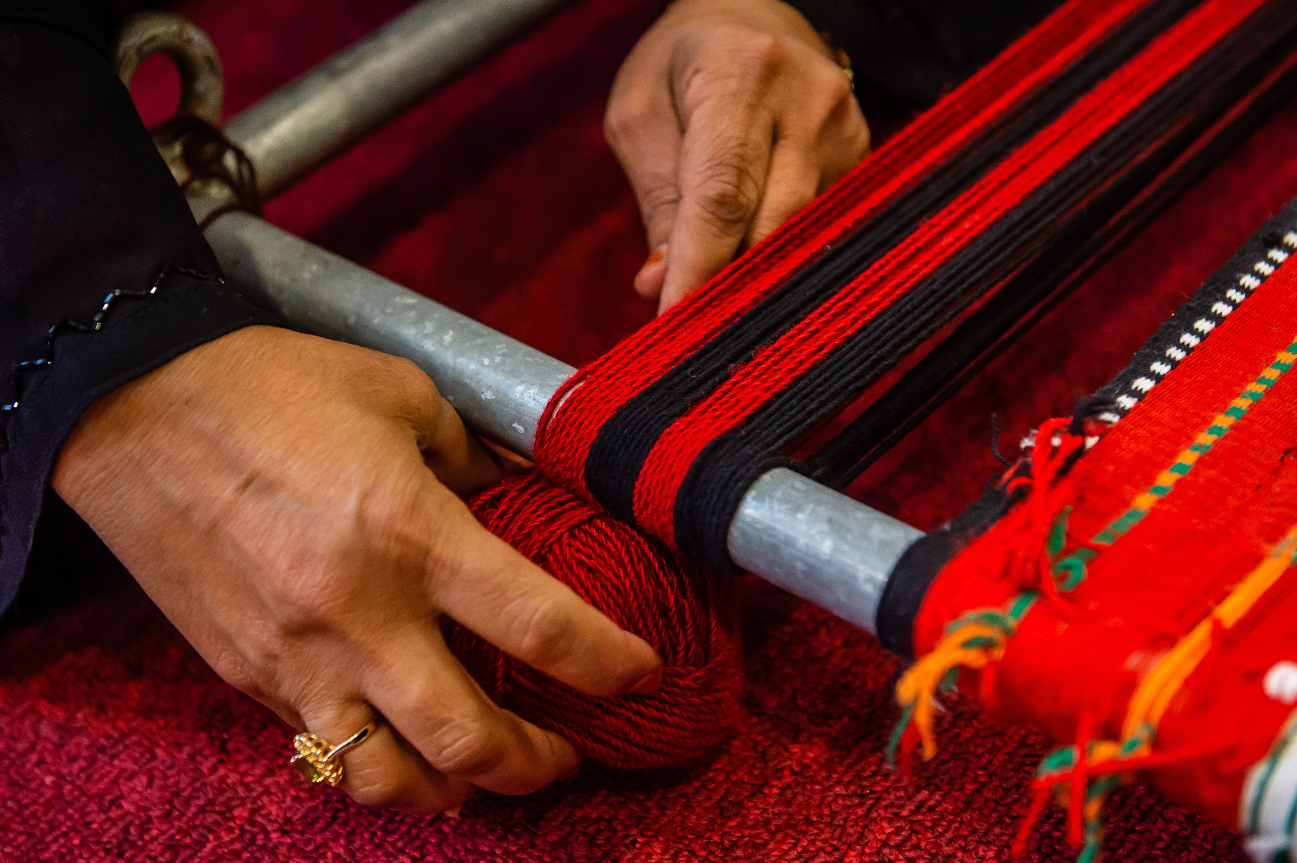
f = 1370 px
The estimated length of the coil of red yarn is 0.086 m.
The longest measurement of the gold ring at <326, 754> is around 0.023 m.
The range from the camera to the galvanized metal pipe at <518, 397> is 0.353 m.
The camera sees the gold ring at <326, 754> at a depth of 0.330 m.
